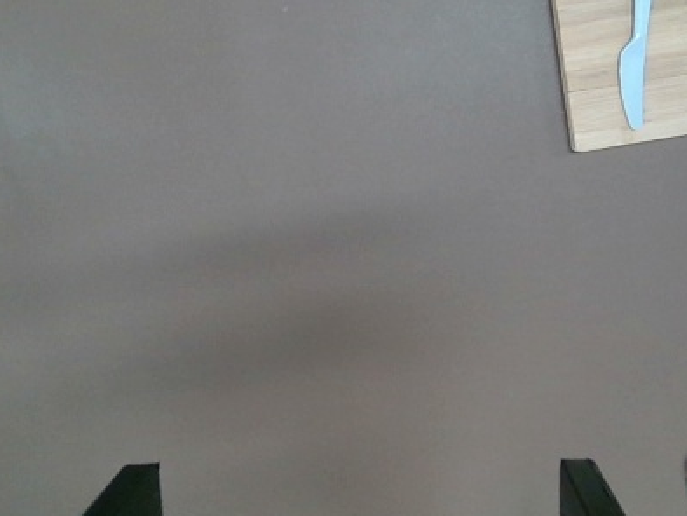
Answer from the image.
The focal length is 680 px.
Tell me the distance from the viewpoint to the point at 32,335. I need it in metres.
Answer:
0.691m
In this image, is the point at 77,410 over 2m away from the camera? Write 1 for yes and 0 for no.
Answer:
0
Can you measure the point at 77,410 to the point at 32,335? I need it in metres.
Answer:
0.087m
how about the point at 102,128, is it farther than 1.1m from the camera
Write 1 for yes and 0 for no.
Answer:
0
